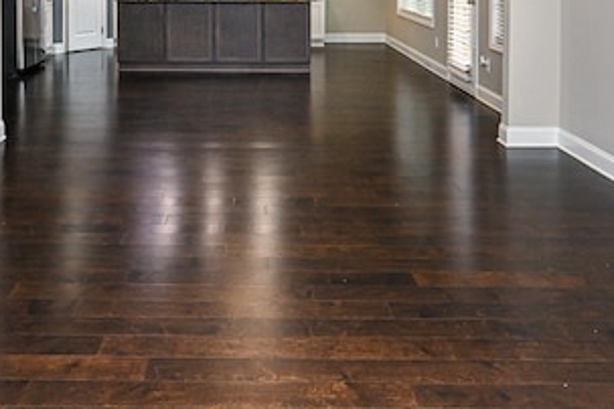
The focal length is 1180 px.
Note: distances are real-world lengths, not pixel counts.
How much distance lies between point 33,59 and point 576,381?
10751 mm

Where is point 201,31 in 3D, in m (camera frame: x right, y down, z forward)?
(-1.22, -2.00, 13.52)

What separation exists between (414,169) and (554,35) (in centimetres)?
166

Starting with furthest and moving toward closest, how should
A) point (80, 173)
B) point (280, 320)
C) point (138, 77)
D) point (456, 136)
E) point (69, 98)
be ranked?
point (138, 77) → point (69, 98) → point (456, 136) → point (80, 173) → point (280, 320)

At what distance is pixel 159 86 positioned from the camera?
475 inches

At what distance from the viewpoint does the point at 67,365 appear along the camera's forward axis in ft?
11.8

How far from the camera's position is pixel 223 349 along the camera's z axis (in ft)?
12.4

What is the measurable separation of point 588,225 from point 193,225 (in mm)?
1874

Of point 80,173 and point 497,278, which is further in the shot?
point 80,173

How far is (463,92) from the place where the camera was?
37.3 ft

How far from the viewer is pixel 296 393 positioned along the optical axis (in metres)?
3.40

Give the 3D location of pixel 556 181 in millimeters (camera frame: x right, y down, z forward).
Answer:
(1422, -136, 6891)

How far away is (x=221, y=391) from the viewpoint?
340 centimetres

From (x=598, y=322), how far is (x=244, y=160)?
3653 millimetres

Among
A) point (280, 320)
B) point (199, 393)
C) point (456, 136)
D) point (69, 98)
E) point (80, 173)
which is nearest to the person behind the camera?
point (199, 393)

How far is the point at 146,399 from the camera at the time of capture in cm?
332

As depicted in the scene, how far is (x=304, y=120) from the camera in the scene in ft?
30.9

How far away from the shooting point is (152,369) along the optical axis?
11.7 ft

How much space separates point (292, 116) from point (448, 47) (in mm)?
3331

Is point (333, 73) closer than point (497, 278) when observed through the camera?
No

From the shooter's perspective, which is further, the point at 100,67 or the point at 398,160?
the point at 100,67

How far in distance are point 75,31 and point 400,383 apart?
1319 cm

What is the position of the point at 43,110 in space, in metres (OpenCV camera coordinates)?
(-2.23, -0.80, 9.86)
